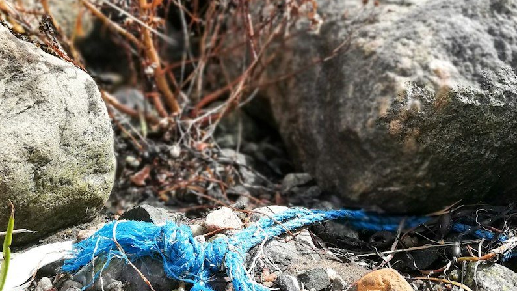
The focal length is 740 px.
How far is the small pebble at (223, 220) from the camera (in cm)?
47.3
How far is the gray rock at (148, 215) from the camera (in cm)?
46.8
